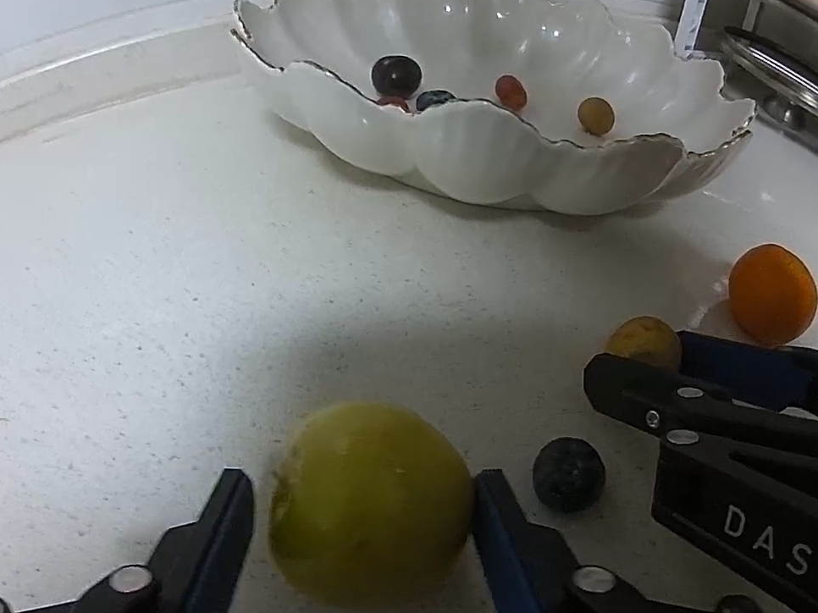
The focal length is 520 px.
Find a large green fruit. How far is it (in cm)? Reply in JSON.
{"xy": [373, 496], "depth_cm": 9.9}
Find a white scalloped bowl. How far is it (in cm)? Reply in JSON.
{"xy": [373, 19], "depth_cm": 31.0}
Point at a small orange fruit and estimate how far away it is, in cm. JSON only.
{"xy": [773, 294], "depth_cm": 16.3}
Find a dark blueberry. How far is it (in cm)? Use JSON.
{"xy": [566, 473], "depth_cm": 13.4}
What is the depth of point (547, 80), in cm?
31.1
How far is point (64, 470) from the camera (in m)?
0.144
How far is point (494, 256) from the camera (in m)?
0.208
